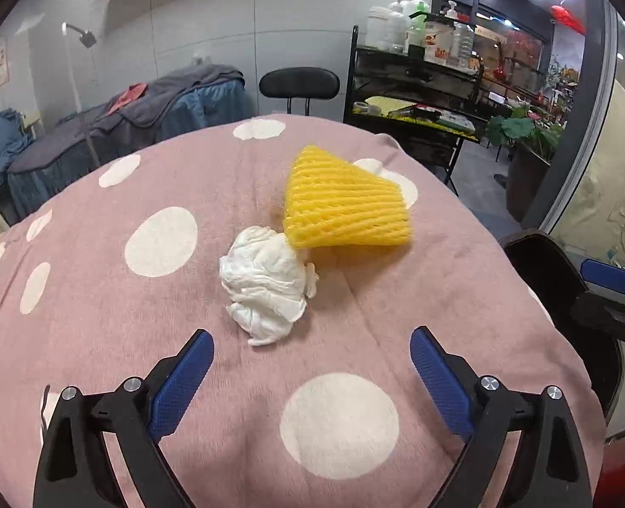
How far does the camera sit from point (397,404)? 13.1 cm.
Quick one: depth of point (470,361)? 12.7 cm.
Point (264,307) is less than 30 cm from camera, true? Yes.
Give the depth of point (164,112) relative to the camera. 55.5 cm.
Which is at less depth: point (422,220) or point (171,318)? Point (171,318).
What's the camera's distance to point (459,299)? 15.5 cm.
